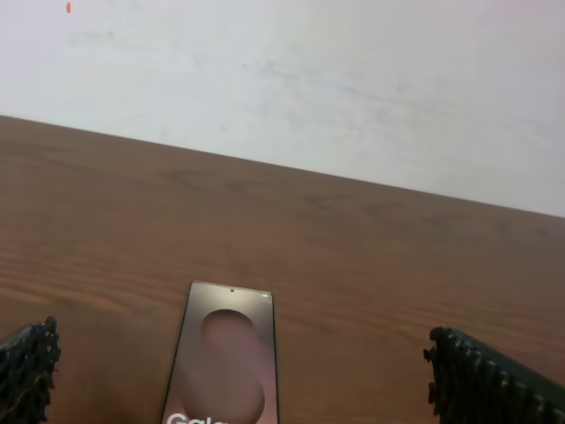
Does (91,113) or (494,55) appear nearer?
(91,113)

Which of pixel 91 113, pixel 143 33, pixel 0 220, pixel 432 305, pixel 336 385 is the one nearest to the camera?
pixel 336 385

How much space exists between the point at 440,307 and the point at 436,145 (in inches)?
13.01

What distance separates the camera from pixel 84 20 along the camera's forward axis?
0.487 metres

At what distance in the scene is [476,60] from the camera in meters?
0.595

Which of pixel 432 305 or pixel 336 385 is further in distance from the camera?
pixel 432 305

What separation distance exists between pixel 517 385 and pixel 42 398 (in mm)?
99

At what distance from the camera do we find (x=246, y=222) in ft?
1.519

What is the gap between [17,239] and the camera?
1.093ft

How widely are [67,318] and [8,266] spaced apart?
80mm

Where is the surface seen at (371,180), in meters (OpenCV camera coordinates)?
(0.151, -0.054, 0.672)

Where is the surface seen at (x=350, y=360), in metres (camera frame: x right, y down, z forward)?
(0.056, 0.125, 0.325)

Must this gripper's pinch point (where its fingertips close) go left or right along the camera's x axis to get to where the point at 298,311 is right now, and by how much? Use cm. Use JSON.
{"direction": "right", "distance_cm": 2.3}

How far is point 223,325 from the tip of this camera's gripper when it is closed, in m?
0.233

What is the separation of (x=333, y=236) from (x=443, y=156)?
30.4cm

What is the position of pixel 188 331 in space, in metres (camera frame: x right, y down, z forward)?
(-0.075, 0.096, 0.301)

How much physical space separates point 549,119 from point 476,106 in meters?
0.137

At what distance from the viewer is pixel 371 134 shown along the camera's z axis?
2.062 feet

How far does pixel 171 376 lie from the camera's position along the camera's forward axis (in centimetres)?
26.5

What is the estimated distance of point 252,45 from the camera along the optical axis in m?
0.533

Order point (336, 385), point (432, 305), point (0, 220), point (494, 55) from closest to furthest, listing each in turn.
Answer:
point (336, 385) → point (0, 220) → point (432, 305) → point (494, 55)

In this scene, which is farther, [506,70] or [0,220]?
[506,70]

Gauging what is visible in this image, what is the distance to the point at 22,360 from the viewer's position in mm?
77

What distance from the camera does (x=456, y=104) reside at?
625 mm

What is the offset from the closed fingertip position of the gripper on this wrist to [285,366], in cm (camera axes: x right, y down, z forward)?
(1.0, 8.8, 20.6)

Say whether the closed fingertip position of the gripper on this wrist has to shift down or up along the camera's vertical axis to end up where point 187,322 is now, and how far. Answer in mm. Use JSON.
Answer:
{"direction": "down", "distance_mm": 56}

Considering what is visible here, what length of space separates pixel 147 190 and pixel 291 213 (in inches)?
7.33
